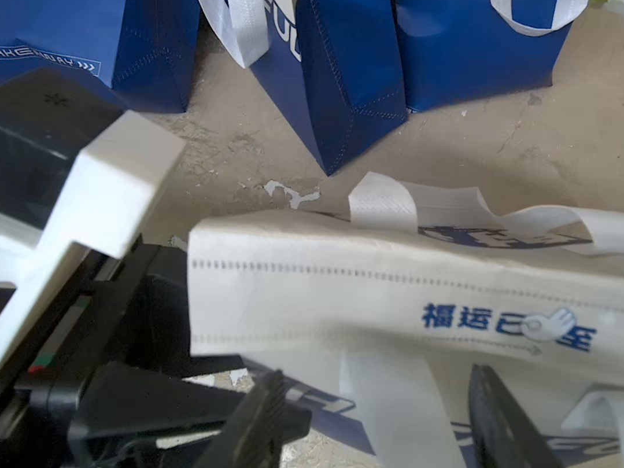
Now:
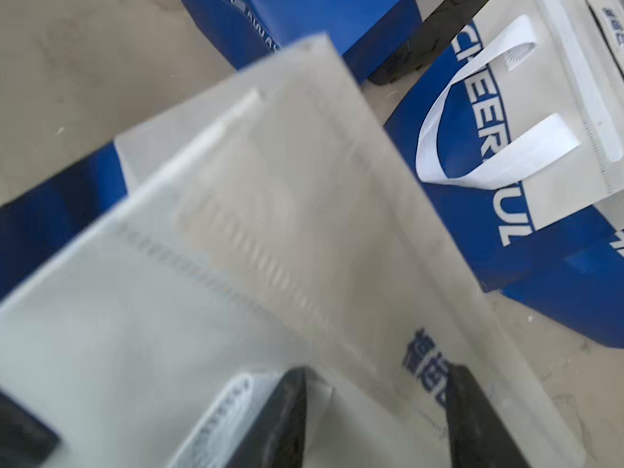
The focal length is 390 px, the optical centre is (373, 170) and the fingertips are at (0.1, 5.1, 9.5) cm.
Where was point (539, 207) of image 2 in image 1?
[283, 2]
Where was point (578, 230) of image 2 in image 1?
out of view
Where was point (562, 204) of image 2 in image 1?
out of view
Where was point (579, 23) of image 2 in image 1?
out of view
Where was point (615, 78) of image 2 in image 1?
out of view
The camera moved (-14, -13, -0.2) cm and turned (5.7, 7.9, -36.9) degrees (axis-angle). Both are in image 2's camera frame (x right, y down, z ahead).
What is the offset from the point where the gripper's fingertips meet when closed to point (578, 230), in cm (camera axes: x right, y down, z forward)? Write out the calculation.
Same point in image 1: out of view, so can't triangulate
Estimated depth ≈ 30.5 cm
Right of the camera ≈ 16.0 cm
Down from the camera ≈ 4.4 cm
Offset = (right, down, depth) - fingertips = (16.0, 4.4, 30.5) - (0.1, 5.1, 9.5) = (15.9, -0.7, 21.0) cm
Is that point where the fingertips would close? no
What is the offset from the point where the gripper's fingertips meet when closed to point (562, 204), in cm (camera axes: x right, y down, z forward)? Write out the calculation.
Same point in image 1: out of view, so can't triangulate
Estimated depth ≈ 25.2 cm
Right of the camera ≈ 12.3 cm
Down from the camera ≈ 2.0 cm
Offset = (right, down, depth) - fingertips = (12.3, 2.0, 25.2) - (0.1, 5.1, 9.5) = (12.2, -3.1, 15.7) cm
Is that point where the fingertips would close? no
